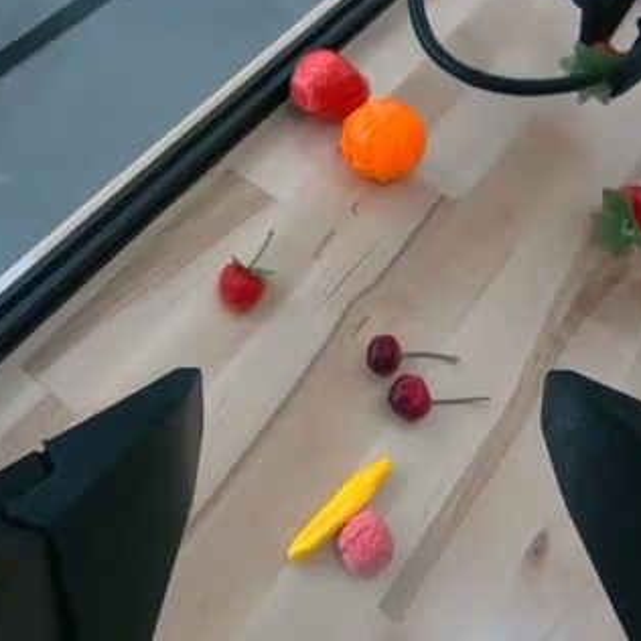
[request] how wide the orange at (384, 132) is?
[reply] Around 0.05 metres.
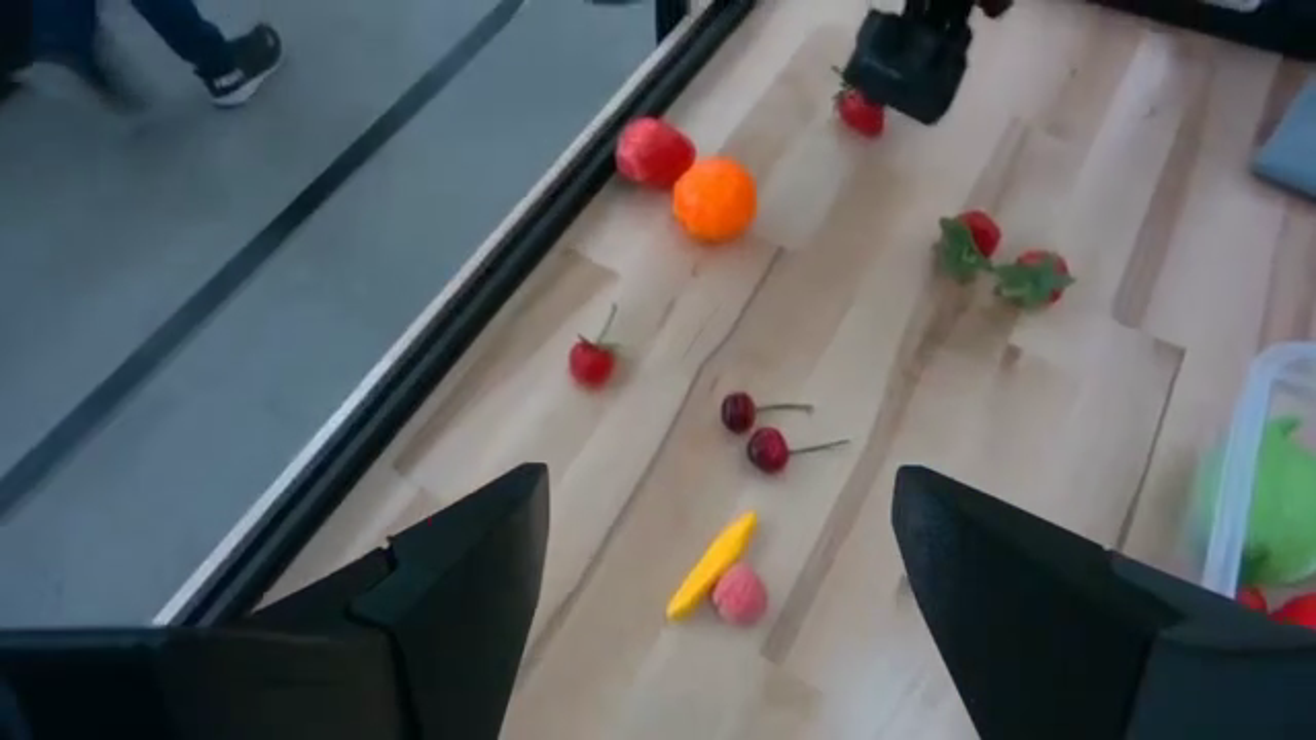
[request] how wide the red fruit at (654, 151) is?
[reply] Around 0.04 metres.
